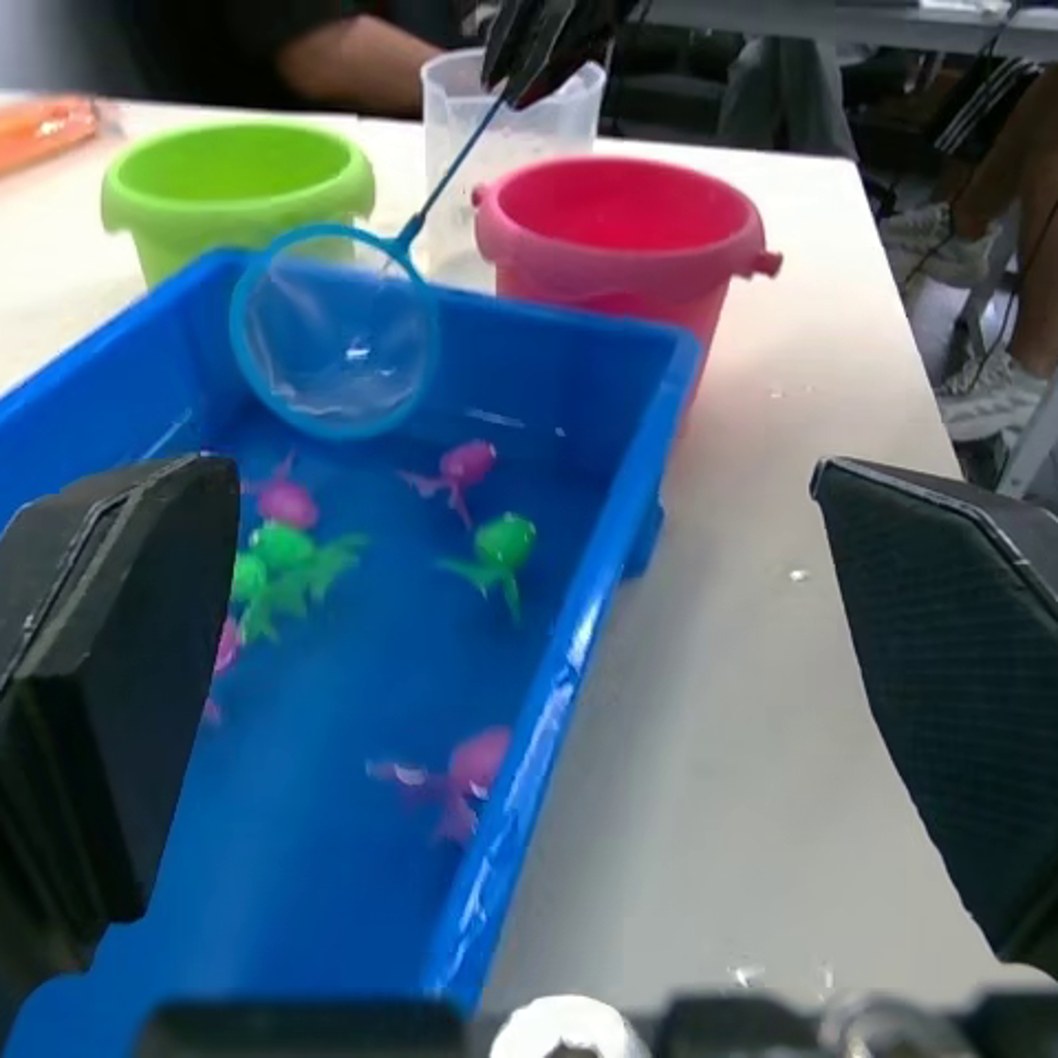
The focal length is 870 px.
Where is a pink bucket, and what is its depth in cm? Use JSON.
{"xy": [671, 219], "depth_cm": 37.7}
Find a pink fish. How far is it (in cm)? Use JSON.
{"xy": [466, 463], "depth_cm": 31.7}
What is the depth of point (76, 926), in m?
0.065
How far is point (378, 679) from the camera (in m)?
0.257
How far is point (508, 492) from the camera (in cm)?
32.1
